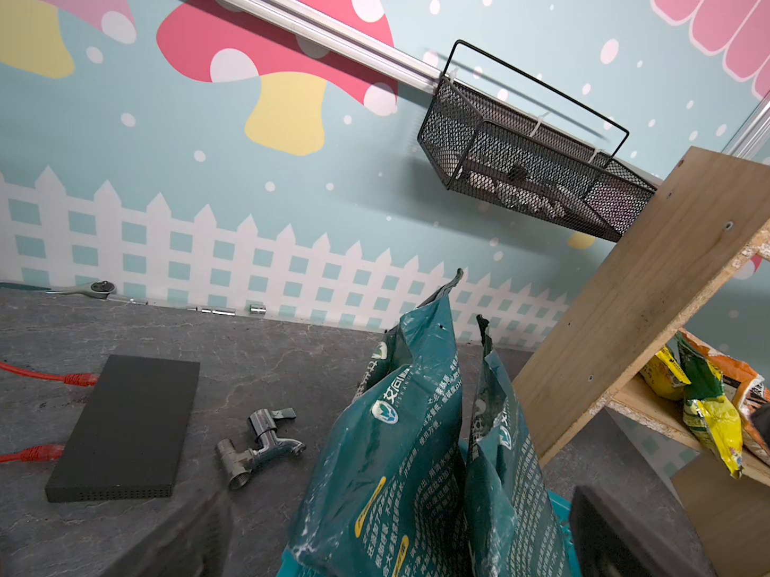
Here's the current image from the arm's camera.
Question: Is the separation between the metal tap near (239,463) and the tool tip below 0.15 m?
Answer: no

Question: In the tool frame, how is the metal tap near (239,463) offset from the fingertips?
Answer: 0.176 m left, 0.243 m down and 0.227 m forward

